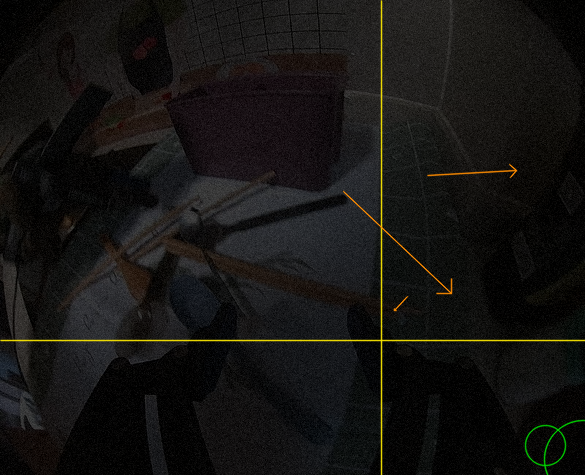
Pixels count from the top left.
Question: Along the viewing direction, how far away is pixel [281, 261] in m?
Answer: 0.183 m

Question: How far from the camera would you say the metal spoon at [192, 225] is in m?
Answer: 0.190 m

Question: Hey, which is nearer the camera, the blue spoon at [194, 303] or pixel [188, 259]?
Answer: the blue spoon at [194, 303]

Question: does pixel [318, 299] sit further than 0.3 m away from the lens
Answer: no

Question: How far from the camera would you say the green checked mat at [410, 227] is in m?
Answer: 0.185 m

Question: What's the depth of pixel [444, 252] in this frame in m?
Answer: 0.159 m

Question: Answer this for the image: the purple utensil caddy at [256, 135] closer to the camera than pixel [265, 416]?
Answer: no

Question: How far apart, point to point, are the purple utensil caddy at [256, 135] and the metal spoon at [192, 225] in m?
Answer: 0.101 m

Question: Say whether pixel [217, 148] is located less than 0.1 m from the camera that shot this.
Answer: no

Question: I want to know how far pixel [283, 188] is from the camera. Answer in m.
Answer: 0.230 m

